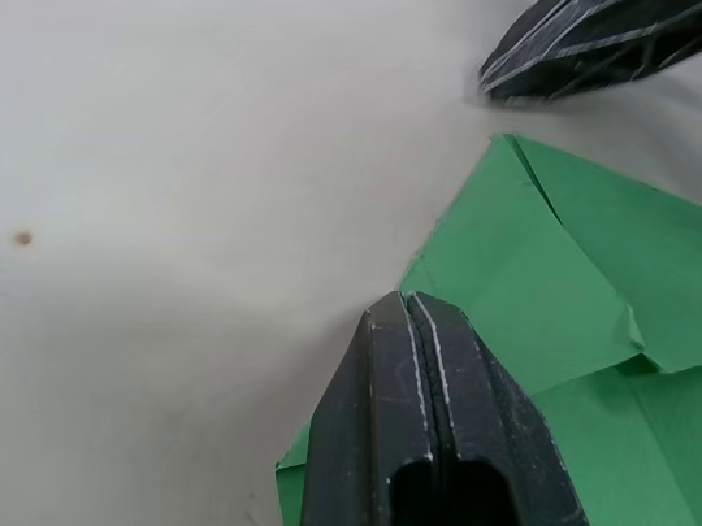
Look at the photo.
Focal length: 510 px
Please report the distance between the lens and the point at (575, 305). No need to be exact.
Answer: 4in.
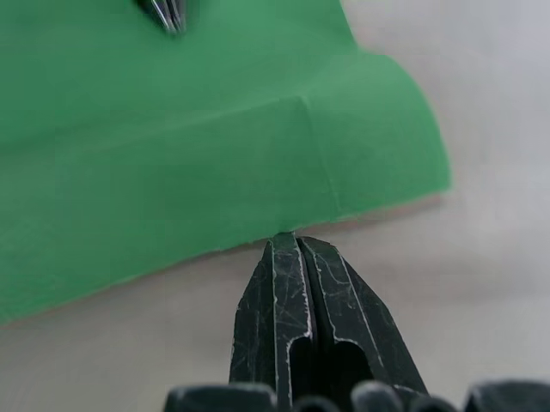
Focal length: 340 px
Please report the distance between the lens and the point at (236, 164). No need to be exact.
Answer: 4in.
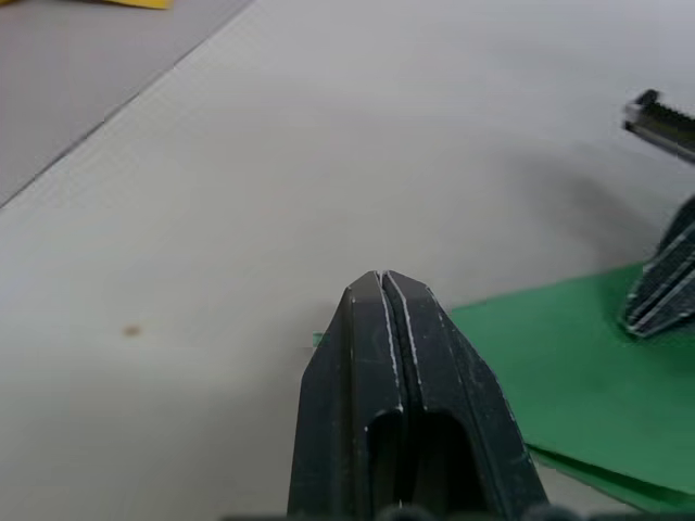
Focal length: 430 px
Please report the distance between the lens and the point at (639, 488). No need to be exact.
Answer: 4in.
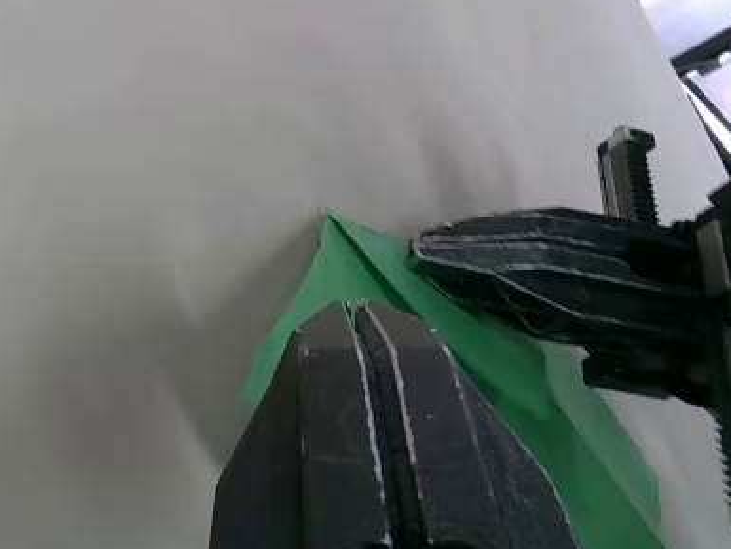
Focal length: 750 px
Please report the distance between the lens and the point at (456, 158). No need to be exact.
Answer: 10in.
